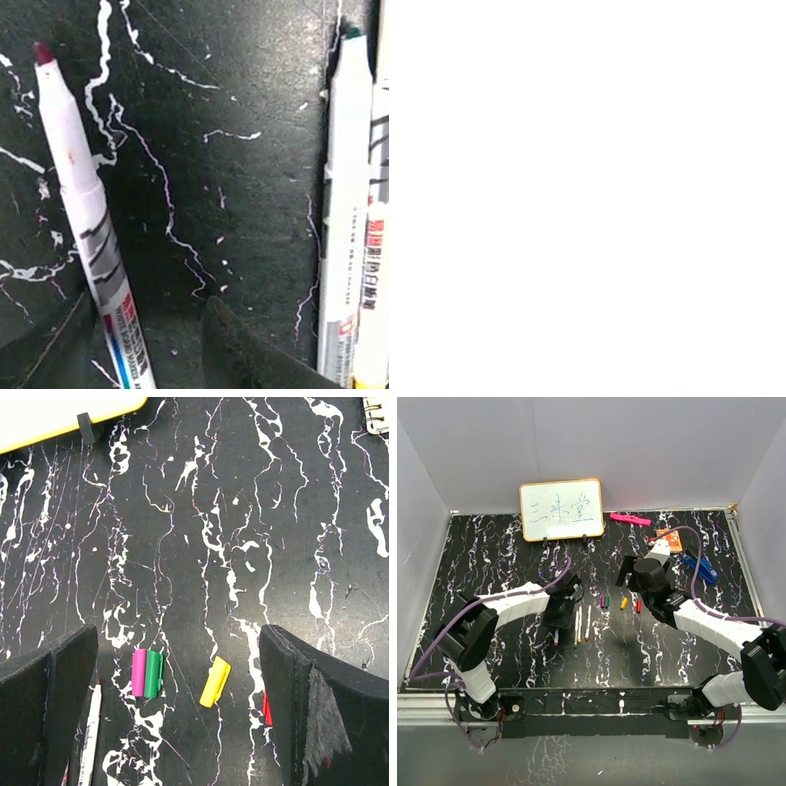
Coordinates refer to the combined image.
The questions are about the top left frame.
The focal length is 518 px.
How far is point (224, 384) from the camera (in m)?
0.098
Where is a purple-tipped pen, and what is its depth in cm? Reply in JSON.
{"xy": [86, 232], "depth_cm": 12.8}
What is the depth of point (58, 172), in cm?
12.1
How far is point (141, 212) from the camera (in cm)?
13.2
